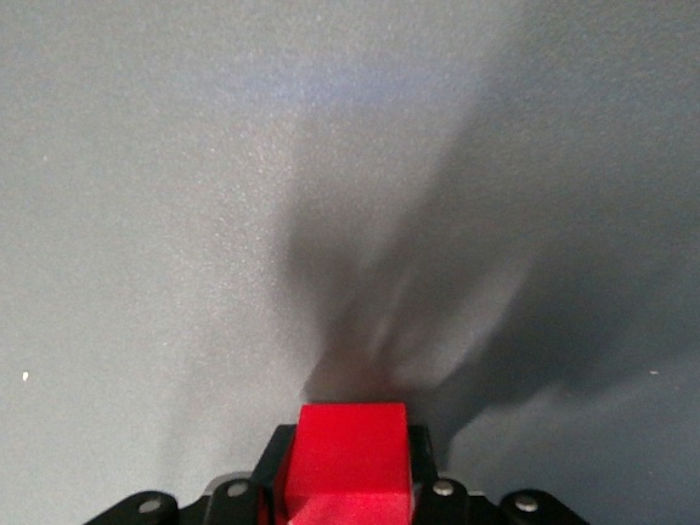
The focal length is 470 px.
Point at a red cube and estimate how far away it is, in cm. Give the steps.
Position in the image: (349, 486)
Edge pixels: (286, 483), (410, 483)
Span in pixels = 410 - 286 = 124 px
Real span ≈ 3.3 cm
Depth = focal length · real span / span in pixels = 470 · 3.3 / 124 = 12.5 cm
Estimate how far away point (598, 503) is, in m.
0.165
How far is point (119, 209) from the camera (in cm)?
13.0
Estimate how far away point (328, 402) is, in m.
0.157
